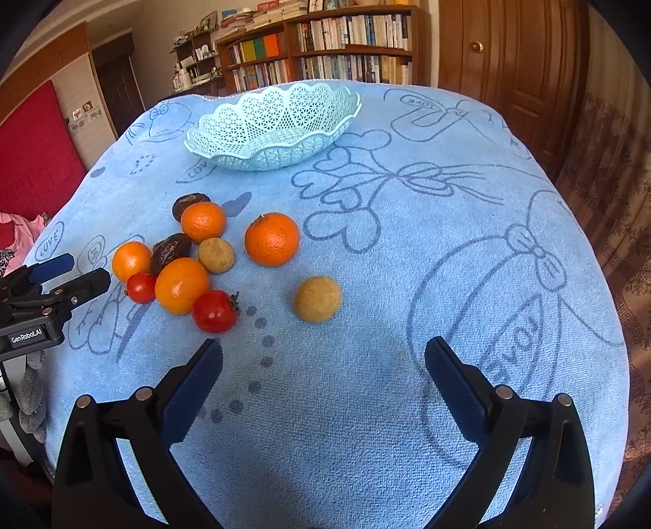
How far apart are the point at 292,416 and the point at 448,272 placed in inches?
5.28

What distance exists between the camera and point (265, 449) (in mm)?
99

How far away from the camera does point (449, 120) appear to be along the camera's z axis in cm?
30.6

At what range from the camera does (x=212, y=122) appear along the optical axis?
0.286 metres

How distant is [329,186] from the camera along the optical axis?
23.0cm

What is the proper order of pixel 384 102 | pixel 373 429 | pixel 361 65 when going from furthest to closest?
pixel 361 65
pixel 384 102
pixel 373 429

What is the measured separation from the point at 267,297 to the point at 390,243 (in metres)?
0.095

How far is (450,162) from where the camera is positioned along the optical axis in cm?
24.6

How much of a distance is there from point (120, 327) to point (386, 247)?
0.221 m

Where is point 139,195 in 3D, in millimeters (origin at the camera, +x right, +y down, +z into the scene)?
(-270, -107, 282)

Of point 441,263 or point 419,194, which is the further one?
point 419,194

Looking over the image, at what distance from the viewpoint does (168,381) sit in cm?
6.8

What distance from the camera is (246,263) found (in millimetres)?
182

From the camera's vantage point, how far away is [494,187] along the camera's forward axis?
21.3 cm

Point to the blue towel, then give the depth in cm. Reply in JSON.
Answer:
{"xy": [366, 285], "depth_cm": 16.0}

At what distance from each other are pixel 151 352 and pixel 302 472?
125 mm

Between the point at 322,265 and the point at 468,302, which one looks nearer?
the point at 468,302

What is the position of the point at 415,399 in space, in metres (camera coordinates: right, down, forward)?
(0.048, 0.068, 0.111)
